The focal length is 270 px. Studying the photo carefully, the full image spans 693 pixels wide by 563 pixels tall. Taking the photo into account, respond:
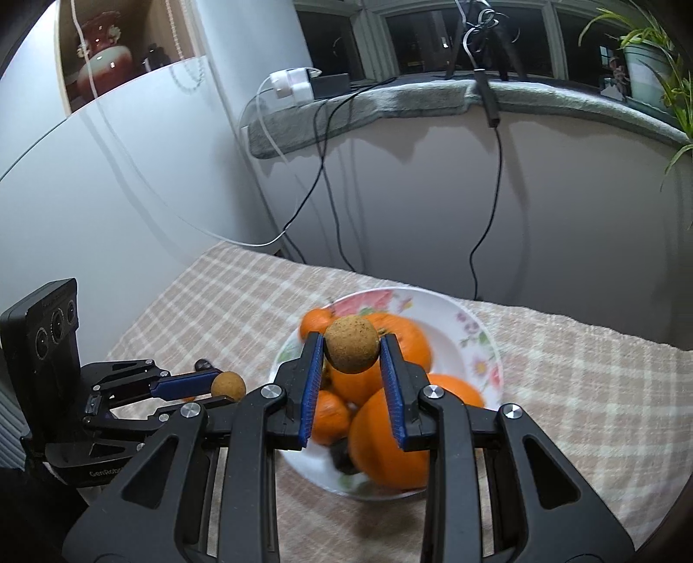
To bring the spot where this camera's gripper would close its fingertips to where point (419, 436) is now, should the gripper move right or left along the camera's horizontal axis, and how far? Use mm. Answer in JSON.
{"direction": "right", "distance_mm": 19}

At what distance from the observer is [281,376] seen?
89mm

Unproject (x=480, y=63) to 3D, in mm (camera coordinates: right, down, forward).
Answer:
(499, -798, 678)

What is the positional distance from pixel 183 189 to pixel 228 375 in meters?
0.421

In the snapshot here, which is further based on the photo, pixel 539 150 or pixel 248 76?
pixel 248 76

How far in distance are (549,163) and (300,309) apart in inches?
13.60

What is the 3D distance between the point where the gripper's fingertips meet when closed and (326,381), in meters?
0.073

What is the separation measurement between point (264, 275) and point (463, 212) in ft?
0.968

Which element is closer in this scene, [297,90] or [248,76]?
[297,90]

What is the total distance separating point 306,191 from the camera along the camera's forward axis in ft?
1.623

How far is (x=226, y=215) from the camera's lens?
0.517 meters

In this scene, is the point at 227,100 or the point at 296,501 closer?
the point at 296,501

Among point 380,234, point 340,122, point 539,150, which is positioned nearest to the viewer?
point 539,150

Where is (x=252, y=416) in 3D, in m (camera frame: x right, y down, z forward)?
(-0.027, 0.040, 0.065)

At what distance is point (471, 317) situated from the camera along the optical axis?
0.196m

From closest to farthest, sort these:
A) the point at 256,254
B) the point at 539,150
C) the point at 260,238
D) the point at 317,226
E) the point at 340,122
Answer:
the point at 539,150 < the point at 340,122 < the point at 256,254 < the point at 317,226 < the point at 260,238

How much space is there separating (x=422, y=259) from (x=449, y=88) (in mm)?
285

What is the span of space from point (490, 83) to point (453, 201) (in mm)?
176

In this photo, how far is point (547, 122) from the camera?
0.648 ft

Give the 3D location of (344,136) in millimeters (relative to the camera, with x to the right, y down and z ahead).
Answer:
(-6, -210, 368)

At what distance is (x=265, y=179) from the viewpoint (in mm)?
537

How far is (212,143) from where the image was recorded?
1.455 feet

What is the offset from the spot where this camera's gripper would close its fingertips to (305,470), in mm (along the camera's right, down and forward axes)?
(-29, 91, 9)

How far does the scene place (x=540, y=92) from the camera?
0.179 m

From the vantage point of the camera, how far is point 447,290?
0.463 m

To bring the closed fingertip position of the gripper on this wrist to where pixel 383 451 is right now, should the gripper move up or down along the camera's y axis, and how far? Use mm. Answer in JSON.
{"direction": "down", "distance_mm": 48}

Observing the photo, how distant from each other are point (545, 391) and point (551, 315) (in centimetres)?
8.4
